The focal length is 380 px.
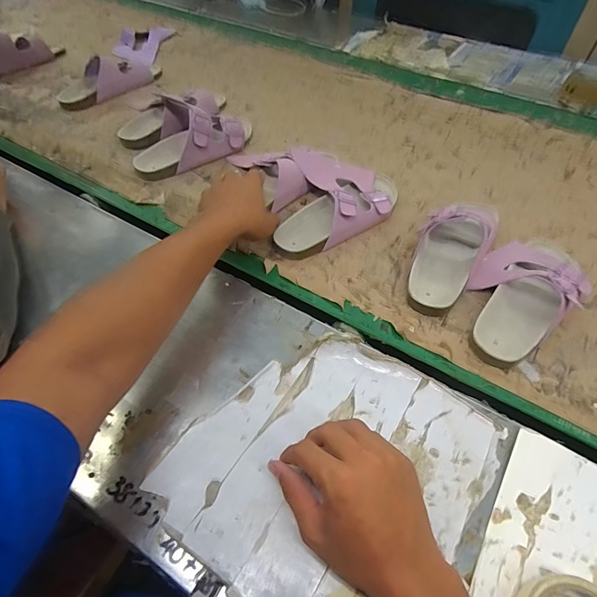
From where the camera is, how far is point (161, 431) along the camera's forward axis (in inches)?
15.35

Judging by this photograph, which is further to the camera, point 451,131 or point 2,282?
point 451,131

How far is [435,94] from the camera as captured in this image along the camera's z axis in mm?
899

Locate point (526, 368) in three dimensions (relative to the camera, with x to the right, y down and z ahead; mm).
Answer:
(272, 84, 437)

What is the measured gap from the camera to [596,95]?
84.3 cm

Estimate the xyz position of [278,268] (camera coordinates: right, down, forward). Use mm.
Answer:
(-28, -41, 538)

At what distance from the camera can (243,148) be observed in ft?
2.422

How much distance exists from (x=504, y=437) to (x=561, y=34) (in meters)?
1.189

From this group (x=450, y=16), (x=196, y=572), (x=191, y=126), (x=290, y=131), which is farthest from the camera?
(x=450, y=16)

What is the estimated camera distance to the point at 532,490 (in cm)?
34.8

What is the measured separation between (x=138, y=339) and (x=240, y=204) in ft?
0.713

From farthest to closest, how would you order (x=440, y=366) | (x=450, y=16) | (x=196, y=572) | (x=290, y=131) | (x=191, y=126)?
(x=450, y=16)
(x=290, y=131)
(x=191, y=126)
(x=440, y=366)
(x=196, y=572)

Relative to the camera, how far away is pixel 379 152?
0.723 meters

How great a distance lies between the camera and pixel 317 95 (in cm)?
86.9

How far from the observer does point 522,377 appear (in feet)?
1.412

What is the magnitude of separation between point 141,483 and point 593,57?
1430 mm

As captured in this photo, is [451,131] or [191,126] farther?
[451,131]

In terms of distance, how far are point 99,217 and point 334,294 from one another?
393 mm

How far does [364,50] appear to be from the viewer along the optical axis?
105.9 cm

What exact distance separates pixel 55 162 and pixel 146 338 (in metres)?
0.540

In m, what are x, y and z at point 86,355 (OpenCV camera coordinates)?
(-0.164, 0.045, 0.298)

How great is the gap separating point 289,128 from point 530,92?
607 millimetres

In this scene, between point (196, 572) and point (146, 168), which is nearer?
point (196, 572)
